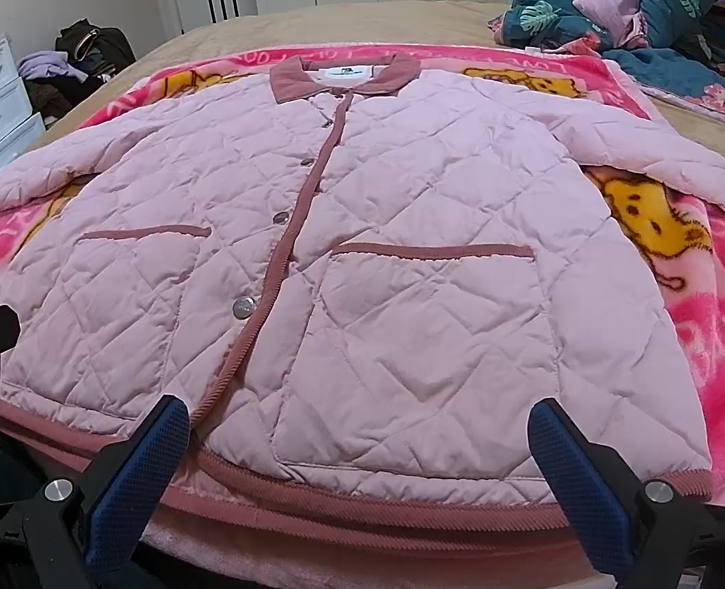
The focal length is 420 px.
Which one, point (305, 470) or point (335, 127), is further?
point (335, 127)

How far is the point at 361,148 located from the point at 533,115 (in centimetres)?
21.0

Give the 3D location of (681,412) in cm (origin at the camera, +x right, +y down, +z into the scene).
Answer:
(16.9, 6.3, 16.7)

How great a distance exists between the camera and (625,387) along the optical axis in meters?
0.188

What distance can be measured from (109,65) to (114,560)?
2.425m

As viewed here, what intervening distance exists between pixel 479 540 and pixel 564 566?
0.057 meters

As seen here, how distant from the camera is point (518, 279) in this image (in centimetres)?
26.0

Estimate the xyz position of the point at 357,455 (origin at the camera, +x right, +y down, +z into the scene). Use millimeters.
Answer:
(-3, 78, 192)

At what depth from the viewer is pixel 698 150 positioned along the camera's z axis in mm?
381

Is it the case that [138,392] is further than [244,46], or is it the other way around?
[244,46]

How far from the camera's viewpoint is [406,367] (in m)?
0.227

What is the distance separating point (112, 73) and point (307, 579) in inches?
91.84

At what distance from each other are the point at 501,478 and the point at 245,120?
0.507m

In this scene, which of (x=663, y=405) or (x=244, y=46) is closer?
(x=663, y=405)

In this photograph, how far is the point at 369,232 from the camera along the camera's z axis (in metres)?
0.313

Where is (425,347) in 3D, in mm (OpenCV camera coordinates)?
(36, 30, 235)

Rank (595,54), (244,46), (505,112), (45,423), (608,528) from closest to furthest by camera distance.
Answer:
(608,528)
(45,423)
(505,112)
(595,54)
(244,46)

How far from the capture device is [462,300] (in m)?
0.256

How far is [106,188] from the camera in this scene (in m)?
0.393

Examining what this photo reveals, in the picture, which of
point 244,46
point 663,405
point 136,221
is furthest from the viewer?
point 244,46

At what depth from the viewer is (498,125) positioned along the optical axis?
0.421 metres

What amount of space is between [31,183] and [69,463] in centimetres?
45.8

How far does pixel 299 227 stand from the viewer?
12.59 inches
